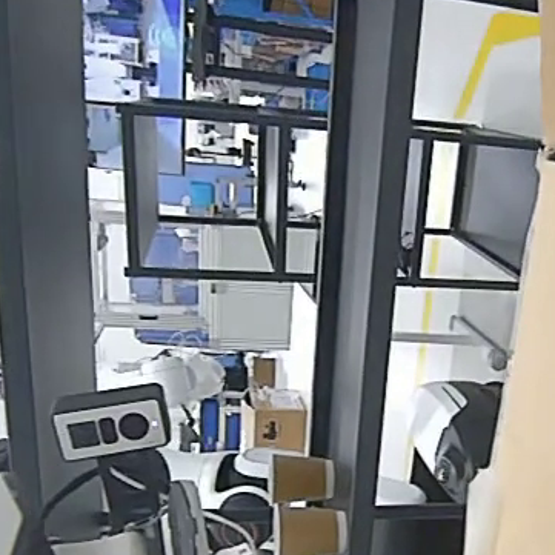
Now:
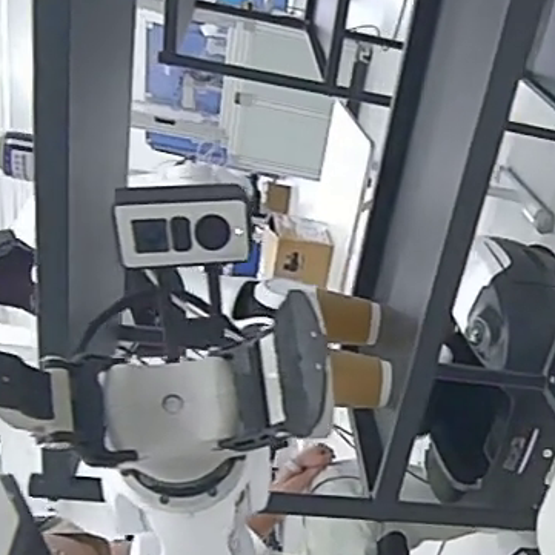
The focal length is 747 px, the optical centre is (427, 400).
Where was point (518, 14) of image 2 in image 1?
[387, 205]
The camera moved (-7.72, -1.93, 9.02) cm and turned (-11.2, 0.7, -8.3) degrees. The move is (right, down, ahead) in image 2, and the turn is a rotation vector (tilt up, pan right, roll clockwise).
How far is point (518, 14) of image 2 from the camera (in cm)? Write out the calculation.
Match in image 1: (387, 205)
Lens distortion: too large to triangulate
Depth by eye ≈ 53.5 cm
